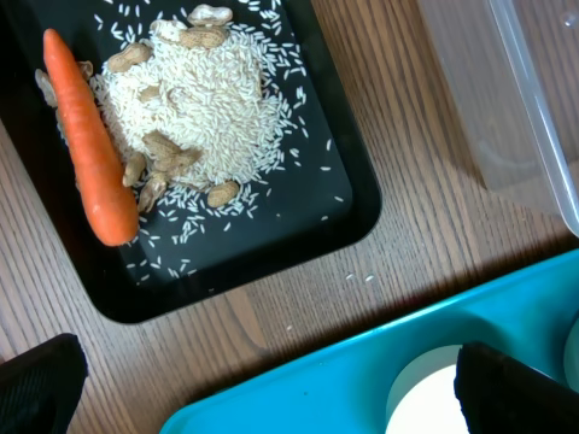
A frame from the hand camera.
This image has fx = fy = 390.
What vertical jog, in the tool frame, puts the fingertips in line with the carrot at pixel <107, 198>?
0.9in down

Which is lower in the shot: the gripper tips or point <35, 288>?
the gripper tips

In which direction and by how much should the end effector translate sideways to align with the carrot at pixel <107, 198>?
3.9in to the left

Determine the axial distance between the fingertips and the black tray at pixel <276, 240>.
6.4in

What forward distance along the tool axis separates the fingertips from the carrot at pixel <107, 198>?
5.9in

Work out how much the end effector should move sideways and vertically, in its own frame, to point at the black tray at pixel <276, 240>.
0.2in to the right / 2.3in down

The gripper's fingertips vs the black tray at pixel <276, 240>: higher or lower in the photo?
lower

